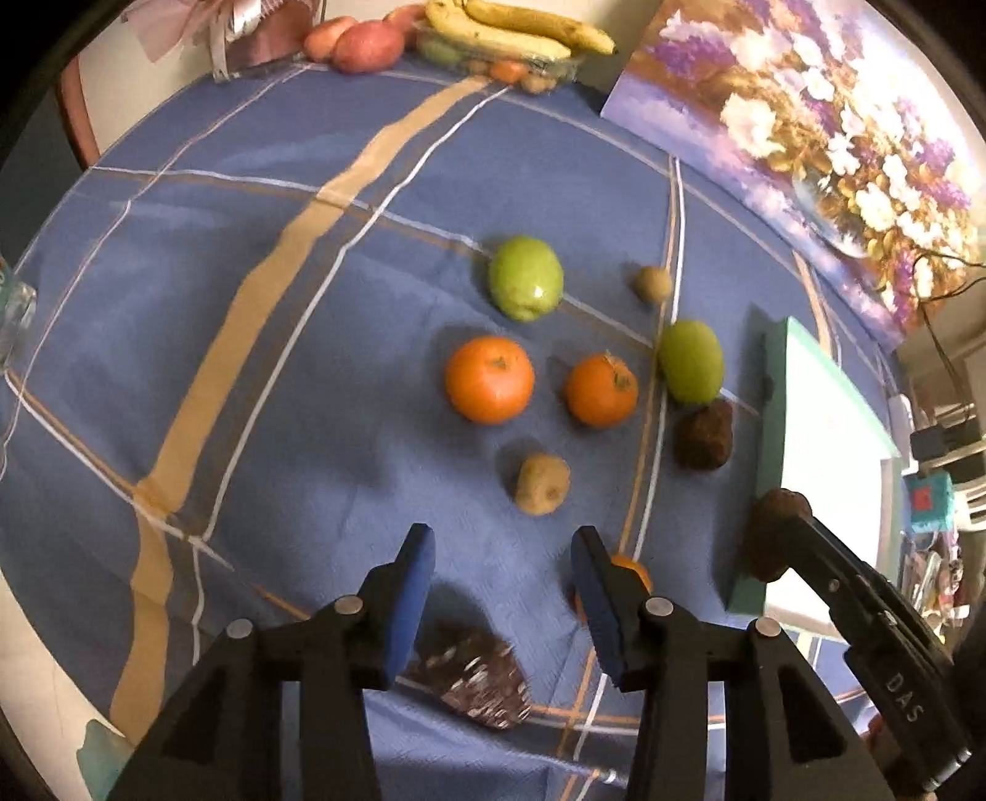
Prompt: Reading the scene right to left like a line of text, which comes first, the orange seen at (491, 374) or the green fruit seen at (689, 354)?
Response: the green fruit

Prompt: If an outpainting tool extended the scene outward past the orange seen at (491, 374), away from the green fruit seen at (689, 354), which border would grow, left or right?
Response: left

